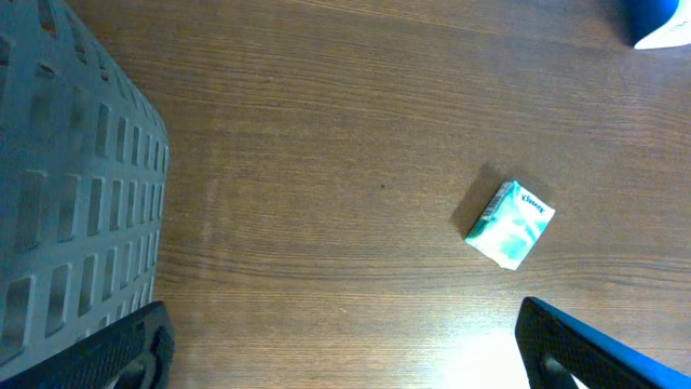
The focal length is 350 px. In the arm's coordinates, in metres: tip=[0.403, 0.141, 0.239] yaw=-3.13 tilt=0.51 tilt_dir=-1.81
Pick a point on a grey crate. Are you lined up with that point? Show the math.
Grey crate: pixel (65, 195)
Spot straight below the gripper: (310, 240)
Offset right in the image ≈ -0.105 m
Offset up in the image ≈ 0.035 m
Image right, in the arm's axes = (cos(yaw), sin(yaw)) = (cos(-3.13), sin(-3.13)) = (-1.000, -0.012)
Image up, in the arm's axes = (-sin(yaw), cos(yaw)) = (0.012, -1.000)
Move = offset right * image right + offset up * image up = -0.105 * (-1.000, -0.012) + 0.035 * (0.012, -1.000) = (0.105, -0.034) m
Target = tip + move = (0.403, 0.141) + (0.105, -0.034) = (0.508, 0.107) m
Distance to move = sqrt(0.105^2 + (-0.034)^2) = 0.110 m
Lined up (within 0.02 m)? 0.110 >= 0.02, so no
